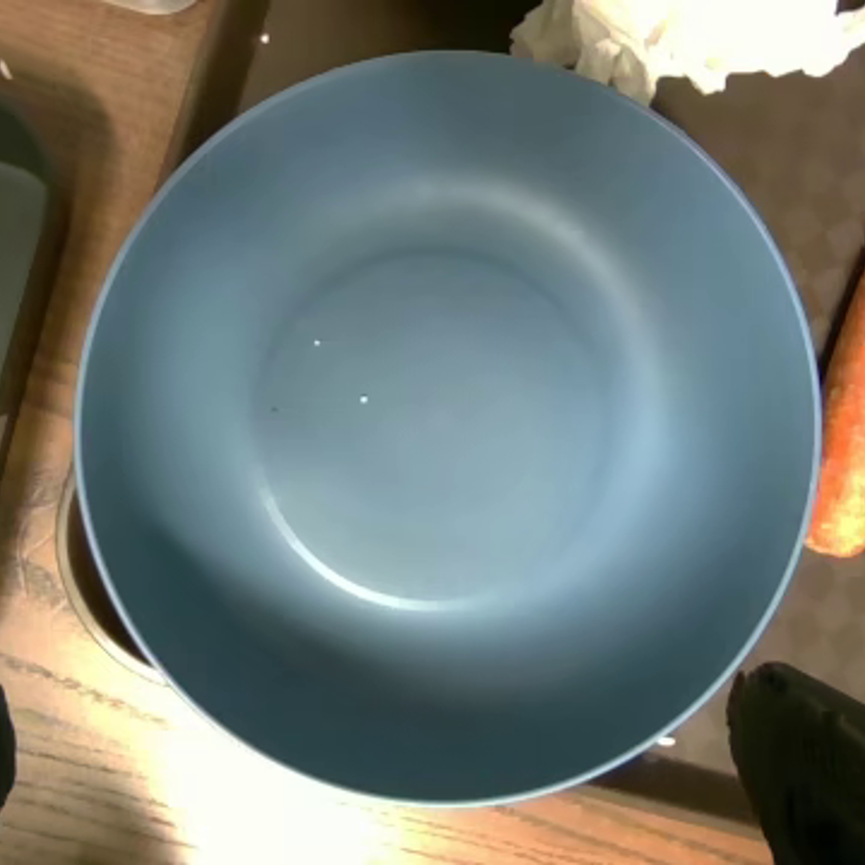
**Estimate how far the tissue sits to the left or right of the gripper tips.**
80 millimeters to the right.

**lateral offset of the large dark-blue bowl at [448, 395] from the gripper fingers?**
27 millimeters to the right.

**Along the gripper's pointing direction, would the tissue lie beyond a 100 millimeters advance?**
Yes.

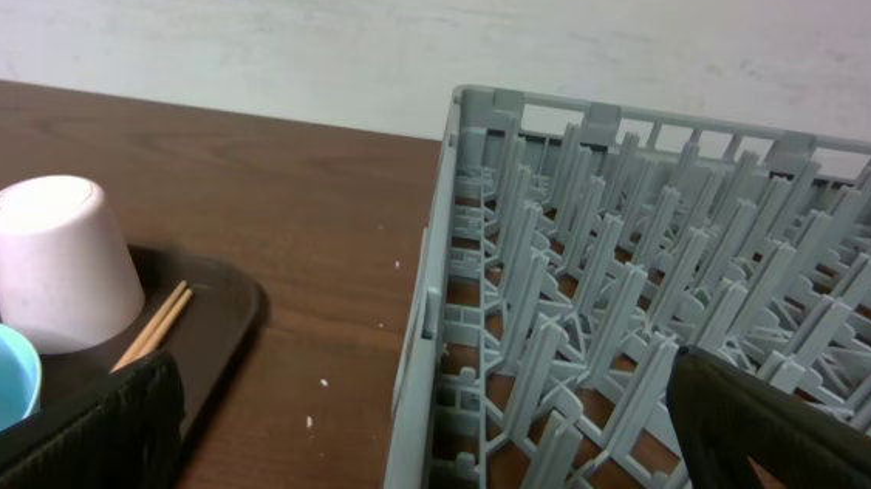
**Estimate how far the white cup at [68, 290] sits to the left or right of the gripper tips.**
188 millimeters to the left.

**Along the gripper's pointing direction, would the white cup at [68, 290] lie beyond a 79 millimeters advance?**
Yes.

